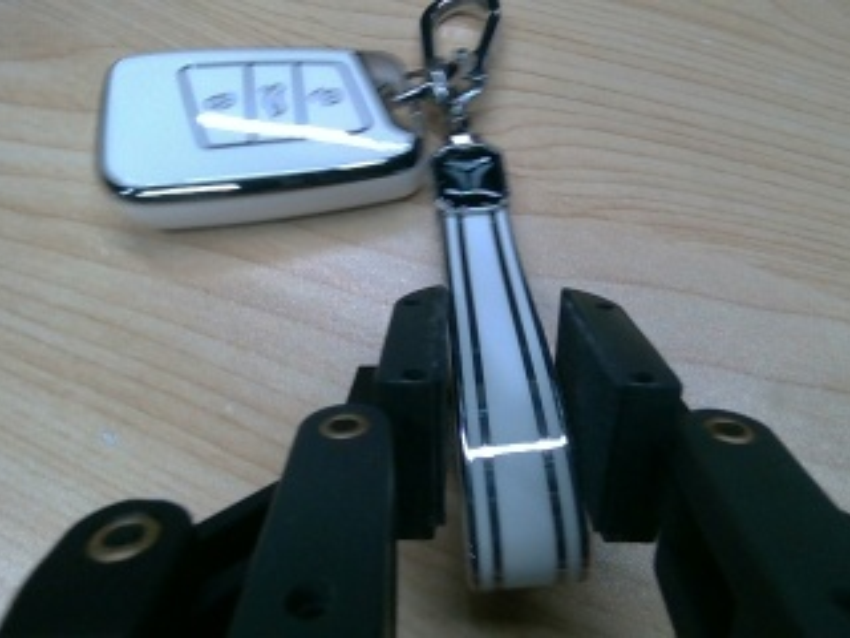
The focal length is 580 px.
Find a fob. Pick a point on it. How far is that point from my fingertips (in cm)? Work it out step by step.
Where the fingertips would meet: pixel (501, 352), depth ≈ 11.2 cm
Fob: pixel (256, 134), depth ≈ 11.8 cm
Forward = object depth − fingertip depth = 11.8 − 11.2 = 0.6 cm
Right of the fingertips ≈ -5.0 cm
Down from the fingertips ≈ -4.4 cm
Straight-line distance = √(forward² + right² + down²) = √(0.6² + (-5.0)² + (-4.4)²) = 6.7 cm
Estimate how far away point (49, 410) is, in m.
0.11
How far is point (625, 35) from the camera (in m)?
0.16
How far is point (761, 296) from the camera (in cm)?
12.3
